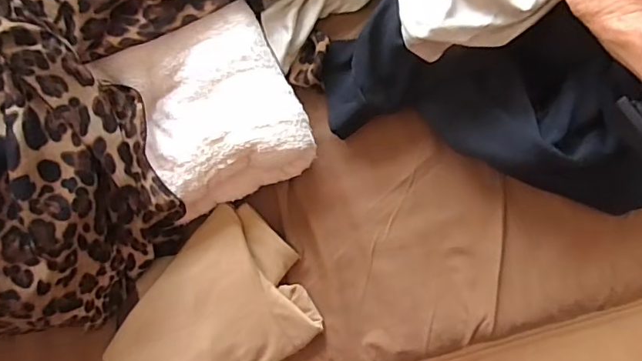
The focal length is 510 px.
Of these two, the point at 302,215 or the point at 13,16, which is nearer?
the point at 13,16

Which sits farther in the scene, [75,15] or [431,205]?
[431,205]

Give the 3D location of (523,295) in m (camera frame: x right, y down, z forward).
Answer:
(0.226, 0.128, 0.606)

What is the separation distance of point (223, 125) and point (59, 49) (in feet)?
0.577

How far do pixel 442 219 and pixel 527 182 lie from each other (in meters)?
0.105

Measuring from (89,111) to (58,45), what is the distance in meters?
0.070

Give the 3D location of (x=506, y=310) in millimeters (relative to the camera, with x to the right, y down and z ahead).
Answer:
(206, 144, 603)

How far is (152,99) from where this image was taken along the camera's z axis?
21.47 inches

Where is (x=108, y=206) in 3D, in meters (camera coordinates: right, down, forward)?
(-0.223, 0.027, 0.522)

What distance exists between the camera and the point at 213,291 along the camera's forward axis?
591mm

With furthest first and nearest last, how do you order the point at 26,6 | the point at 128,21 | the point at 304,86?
1. the point at 304,86
2. the point at 128,21
3. the point at 26,6

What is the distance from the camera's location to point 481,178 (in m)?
0.598

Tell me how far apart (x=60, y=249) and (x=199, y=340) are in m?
0.191

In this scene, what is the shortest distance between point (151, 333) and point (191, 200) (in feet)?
0.539

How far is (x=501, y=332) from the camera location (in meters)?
0.608

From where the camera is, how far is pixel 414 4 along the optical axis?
1.592ft

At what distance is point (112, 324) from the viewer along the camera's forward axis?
632 mm

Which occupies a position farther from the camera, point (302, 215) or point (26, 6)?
point (302, 215)

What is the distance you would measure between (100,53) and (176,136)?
4.65 inches

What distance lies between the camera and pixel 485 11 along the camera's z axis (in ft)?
1.616

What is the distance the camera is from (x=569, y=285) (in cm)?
60.8

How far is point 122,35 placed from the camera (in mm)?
503

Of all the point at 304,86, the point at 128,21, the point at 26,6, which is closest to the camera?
the point at 26,6
